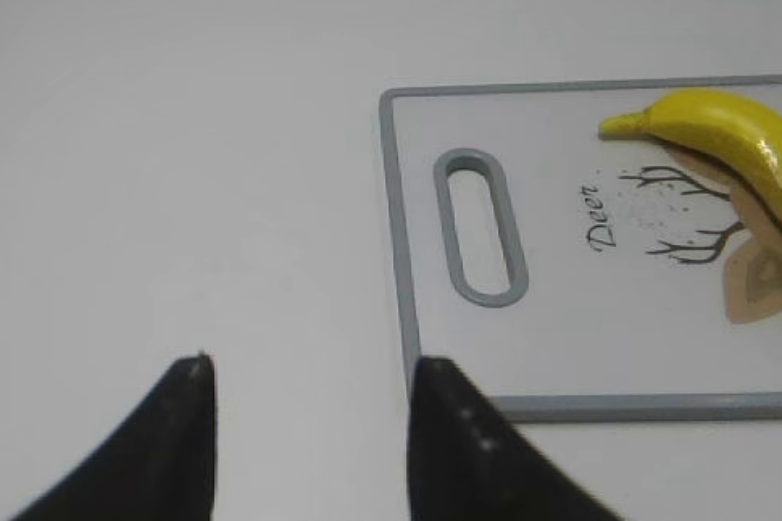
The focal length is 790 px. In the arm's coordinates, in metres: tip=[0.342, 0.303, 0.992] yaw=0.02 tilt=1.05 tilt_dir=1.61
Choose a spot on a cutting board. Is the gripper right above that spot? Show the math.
Cutting board: pixel (600, 279)
Going straight down, the gripper lands: below the image
Offset right in the image ≈ 0.144 m
Offset up in the image ≈ 0.182 m
Image right, in the arm's axes = (cos(yaw), sin(yaw)) = (cos(0.02), sin(0.02)) = (1.000, 0.020)
Image up, in the arm's axes = (-sin(yaw), cos(yaw)) = (-0.020, 1.000)
Move = offset right * image right + offset up * image up = 0.144 * (1.000, 0.020) + 0.182 * (-0.020, 1.000) = (0.140, 0.185) m
Target = tip + move = (0.342, 0.303) + (0.140, 0.185) = (0.482, 0.488) m
Length of the move = sqrt(0.140^2 + 0.185^2) = 0.232 m
Lined up (within 0.02 m)? 0.232 >= 0.02, so no
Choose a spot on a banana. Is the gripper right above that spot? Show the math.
Banana: pixel (721, 125)
Going straight down, the gripper lands: below the image
Offset right in the image ≈ 0.221 m
Offset up in the image ≈ 0.266 m
Image right, in the arm's axes = (cos(yaw), sin(yaw)) = (cos(0.02), sin(0.02)) = (1.000, 0.020)
Image up, in the arm's axes = (-sin(yaw), cos(yaw)) = (-0.020, 1.000)
Move = offset right * image right + offset up * image up = 0.221 * (1.000, 0.020) + 0.266 * (-0.020, 1.000) = (0.216, 0.270) m
Target = tip + move = (0.342, 0.303) + (0.216, 0.270) = (0.558, 0.573) m
Length of the move = sqrt(0.216^2 + 0.270^2) = 0.346 m
Lined up (within 0.02 m)? 0.346 >= 0.02, so no
